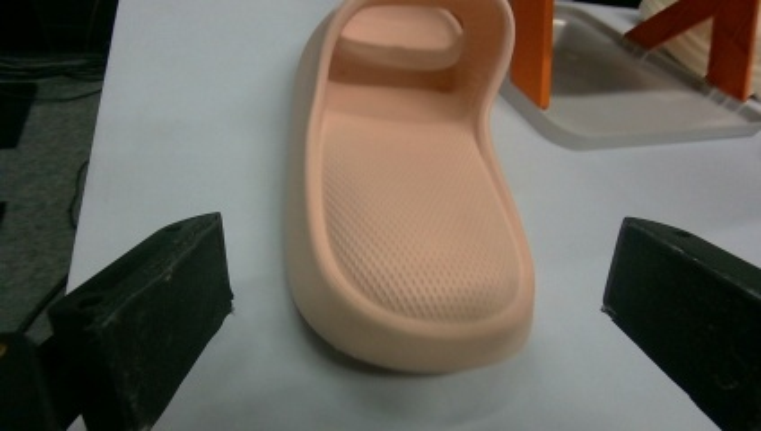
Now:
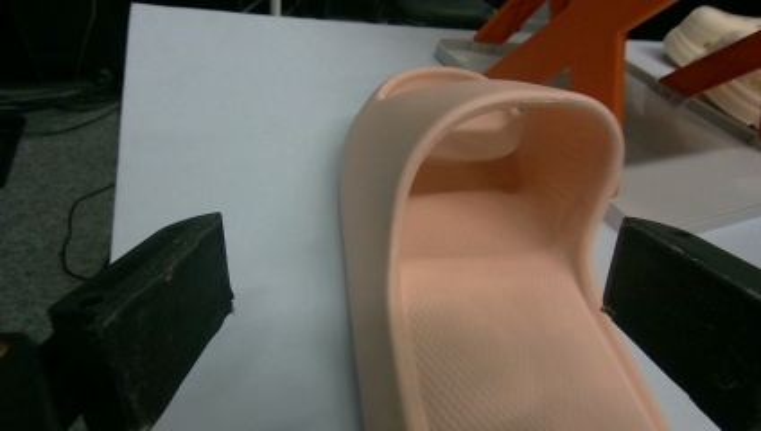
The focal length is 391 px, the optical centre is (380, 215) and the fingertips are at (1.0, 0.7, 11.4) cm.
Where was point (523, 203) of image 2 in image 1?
[451, 97]
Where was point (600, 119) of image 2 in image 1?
[495, 2]
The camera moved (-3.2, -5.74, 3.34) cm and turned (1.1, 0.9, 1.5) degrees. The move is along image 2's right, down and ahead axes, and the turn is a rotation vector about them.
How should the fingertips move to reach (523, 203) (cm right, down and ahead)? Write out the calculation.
In image 1: (451, 97)
Lens distortion: small
With the camera's turn undone = (451, 97) rotated by (-1.1, -0.9, -1.5) degrees = (441, 104)
Parallax in y = 104 - 203 = -99 px
Pixels from centre = 104 - 215 = -111 px
Depth = (focal length * move down - pixels from centre * move ahead) / parallax = (391 * (-5.74) - (-111) * 3.34) / (-99) = (-2244.34 - (-370.74)) / (-99) = -1873.6 / (-99) = 18.9 cm
Right of the camera = (x - centre x) * depth / focal length = (523 - 380) * 18.9 / 391 = 6.9 cm
Down from the camera = (y - centre y) * depth / focal length = (203 - 215) * 18.9 / 391 = -0.6 cm
From the fingertips = (right, down, depth) - fingertips = (6.9, -0.6, 18.9) - (1.0, 0.7, 11.4) = (5.9, -1.3, 7.5) cm
Would the fingertips close on that exact spot? no
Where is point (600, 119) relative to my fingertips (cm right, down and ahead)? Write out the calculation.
In image 1: (495, 2)
Lens distortion: small
With the camera's turn undone = (495, 2) rotated by (-1.1, -0.9, -1.5) degrees = (482, 10)
Parallax in x = 482 - 600 = -118 px
Pixels from centre = 482 - 380 = 102 px
Depth = (focal length * move right - pixels from centre * move ahead) / parallax = (391 * (-3.2) - 102 * 3.34) / (-118) = (-1251.2 - 340.68) / (-118) = -1591.88 / (-118) = 13.5 cm
Right of the camera = (x - centre x) * depth / focal length = (600 - 380) * 13.5 / 391 = 7.6 cm
Down from the camera = (y - centre y) * depth / focal length = (119 - 215) * 13.5 / 391 = -3.3 cm
From the fingertips = (right, down, depth) - fingertips = (7.6, -3.3, 13.5) - (1.0, 0.7, 11.4) = (6.6, -4.0, 2.1) cm
Would the fingertips close on that exact spot? no
